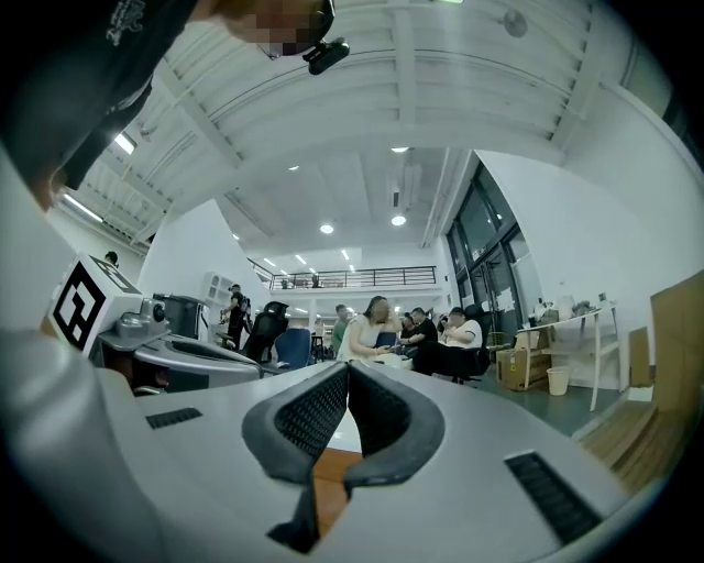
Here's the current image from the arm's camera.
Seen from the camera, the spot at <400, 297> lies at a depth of 6.41 m.
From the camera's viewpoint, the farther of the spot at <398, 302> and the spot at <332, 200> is the spot at <398, 302>.
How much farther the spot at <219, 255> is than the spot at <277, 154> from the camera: 1.96 m.
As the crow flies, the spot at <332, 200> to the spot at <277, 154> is 4.47 m.
